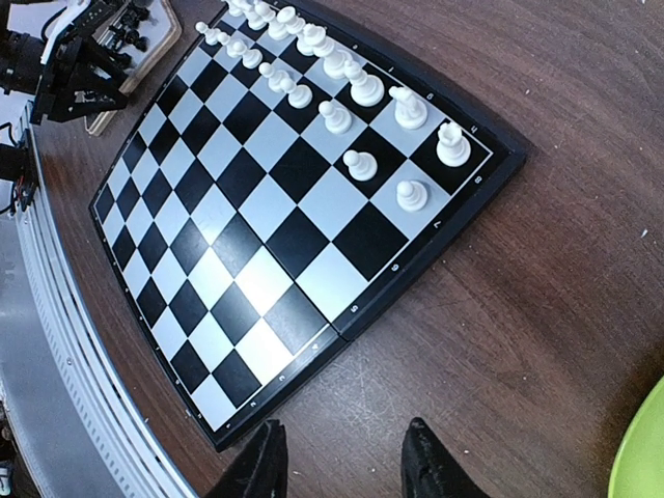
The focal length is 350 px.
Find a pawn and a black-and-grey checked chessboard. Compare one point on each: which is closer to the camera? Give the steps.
Pawn: pixel (363, 166), depth ≈ 18.5 cm
Black-and-grey checked chessboard: pixel (256, 258), depth ≈ 21.6 cm
Depths: 18.5 < 21.6
Closer: pawn
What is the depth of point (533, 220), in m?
0.17
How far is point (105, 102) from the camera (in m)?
0.29
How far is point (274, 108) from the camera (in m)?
0.22
